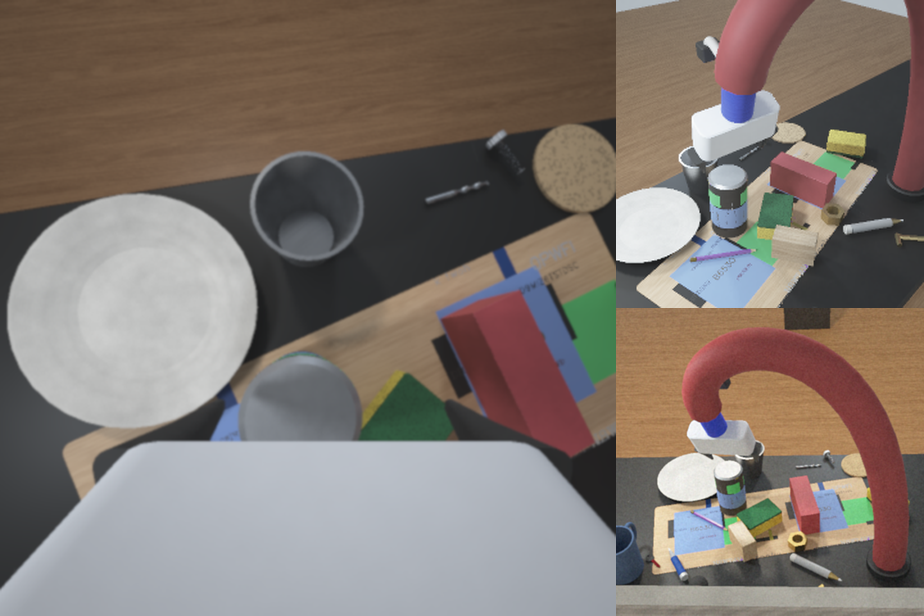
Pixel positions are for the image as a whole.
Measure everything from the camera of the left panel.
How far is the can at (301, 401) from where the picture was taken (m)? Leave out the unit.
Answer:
0.186
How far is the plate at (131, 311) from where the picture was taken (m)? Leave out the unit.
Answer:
0.307
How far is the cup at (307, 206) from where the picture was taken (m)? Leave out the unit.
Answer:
0.315
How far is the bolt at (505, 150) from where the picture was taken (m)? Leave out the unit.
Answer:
0.321
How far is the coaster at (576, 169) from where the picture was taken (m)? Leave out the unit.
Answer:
0.327
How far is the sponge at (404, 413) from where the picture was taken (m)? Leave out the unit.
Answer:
0.271
